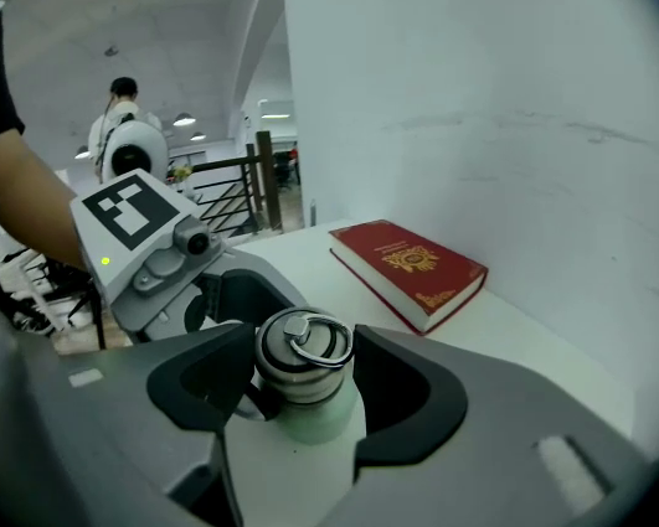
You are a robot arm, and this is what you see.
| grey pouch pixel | Can't see any grey pouch. |
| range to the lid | 9 cm. |
